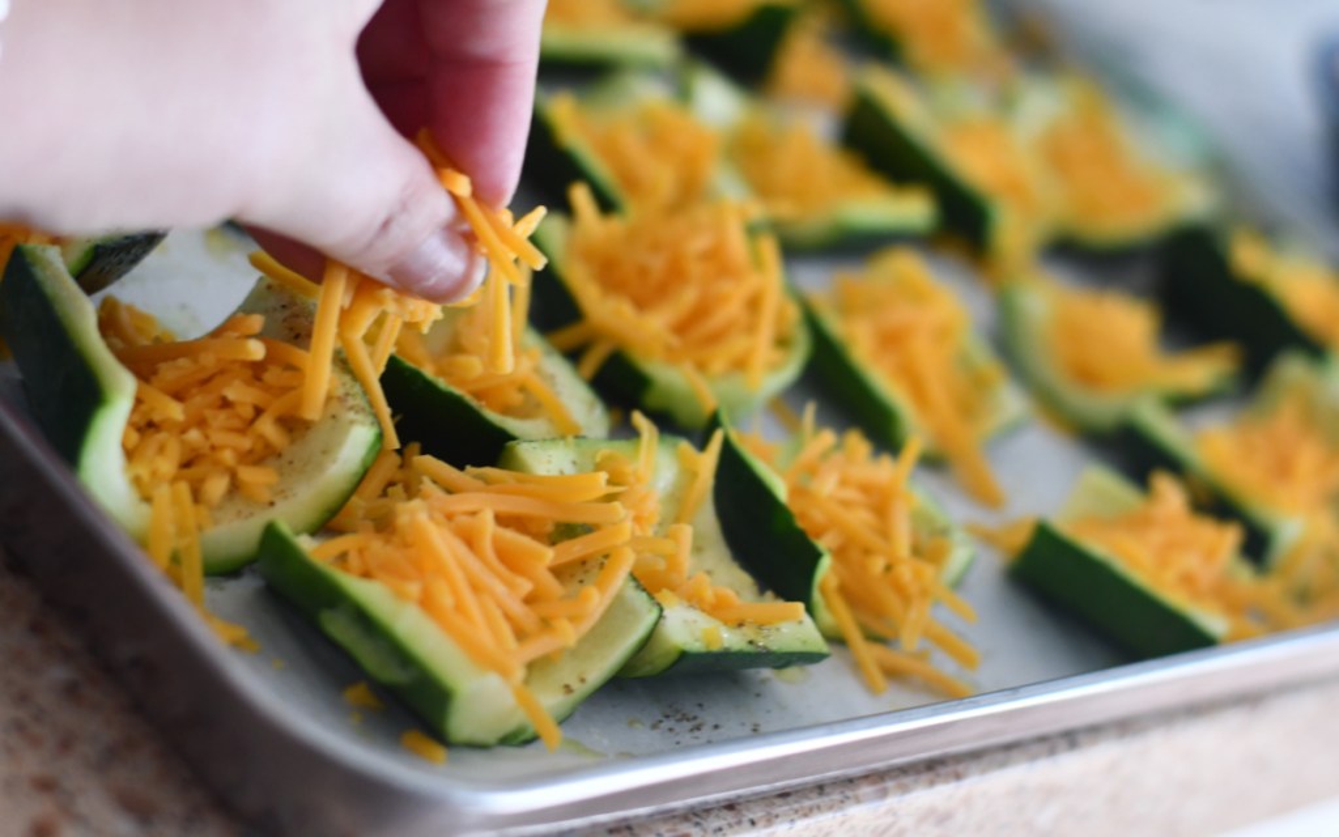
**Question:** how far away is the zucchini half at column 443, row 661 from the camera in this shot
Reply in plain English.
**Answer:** Its depth is about 0.328 metres.

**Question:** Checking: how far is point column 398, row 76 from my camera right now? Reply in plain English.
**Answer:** Around 0.374 metres.

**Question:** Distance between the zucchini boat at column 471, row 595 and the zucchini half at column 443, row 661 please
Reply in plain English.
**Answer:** Estimated: 0.012 metres.

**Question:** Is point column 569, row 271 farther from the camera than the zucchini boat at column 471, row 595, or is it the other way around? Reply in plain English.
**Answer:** Point column 569, row 271 is farther.

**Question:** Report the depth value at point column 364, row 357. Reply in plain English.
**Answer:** Depth: 0.358 metres.

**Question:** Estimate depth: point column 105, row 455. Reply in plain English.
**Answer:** 0.334 metres from the camera.

